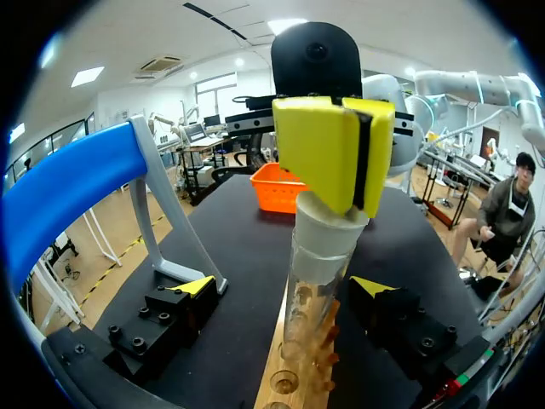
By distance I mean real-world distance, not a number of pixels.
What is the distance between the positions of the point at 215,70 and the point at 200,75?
540mm

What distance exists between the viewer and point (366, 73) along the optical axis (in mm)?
3505

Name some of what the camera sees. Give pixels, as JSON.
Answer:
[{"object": "test tube", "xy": [308, 290]}, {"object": "pale stopper", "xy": [330, 227]}]

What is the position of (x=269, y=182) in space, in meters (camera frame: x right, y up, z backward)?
(-0.028, 0.070, -0.412)

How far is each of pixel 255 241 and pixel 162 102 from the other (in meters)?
5.69

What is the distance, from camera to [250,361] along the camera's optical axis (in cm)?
16.5

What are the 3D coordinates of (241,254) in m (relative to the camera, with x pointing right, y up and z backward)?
(-0.077, -0.079, -0.336)

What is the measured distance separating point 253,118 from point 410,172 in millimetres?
2549

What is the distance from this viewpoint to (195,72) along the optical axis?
3.32 meters

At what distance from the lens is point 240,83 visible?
4392mm

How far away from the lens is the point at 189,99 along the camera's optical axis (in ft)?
15.54

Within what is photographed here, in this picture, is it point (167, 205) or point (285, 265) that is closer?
point (167, 205)

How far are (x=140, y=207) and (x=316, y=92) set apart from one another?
26.4 cm

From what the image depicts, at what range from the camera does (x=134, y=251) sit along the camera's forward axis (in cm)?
135.3

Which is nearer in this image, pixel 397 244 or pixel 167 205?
pixel 167 205

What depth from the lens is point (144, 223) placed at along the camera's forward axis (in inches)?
8.85

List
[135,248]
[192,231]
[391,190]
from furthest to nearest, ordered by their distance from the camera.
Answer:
[135,248]
[391,190]
[192,231]

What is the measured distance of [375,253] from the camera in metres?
0.32
